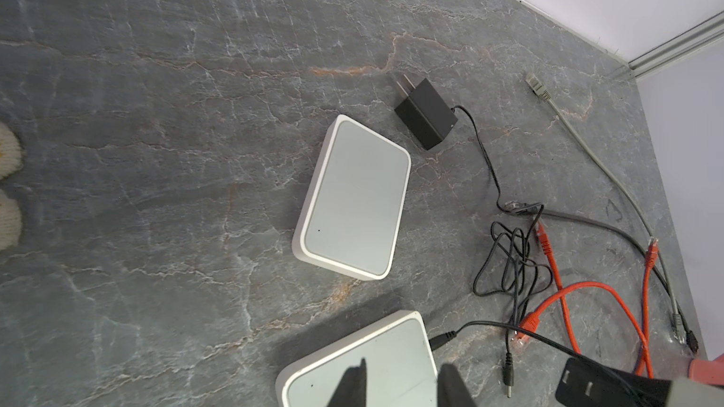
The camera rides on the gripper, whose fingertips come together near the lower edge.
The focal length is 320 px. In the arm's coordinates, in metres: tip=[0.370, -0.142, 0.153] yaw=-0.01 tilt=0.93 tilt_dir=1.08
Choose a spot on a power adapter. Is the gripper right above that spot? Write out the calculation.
Power adapter: at (580, 388)
Spot straight below the gripper: (279, 351)
Offset right in the image ≈ 0.145 m
Offset up in the image ≈ -0.019 m
Image right, in the arm's axes = (cos(yaw), sin(yaw)) = (cos(-0.01), sin(-0.01)) = (1.000, -0.010)
Image up, in the arm's axes = (-sin(yaw), cos(yaw)) = (0.010, 1.000)
Move = offset right * image right + offset up * image up = 0.145 * (1.000, -0.010) + (-0.019) * (0.010, 1.000) = (0.145, -0.020) m
Goal = tip + move = (0.370, -0.142) + (0.145, -0.020) = (0.515, -0.162) m
Distance to move = sqrt(0.145^2 + (-0.020)^2) = 0.146 m
Lined up (within 0.02 m)? 0.146 >= 0.02, so no
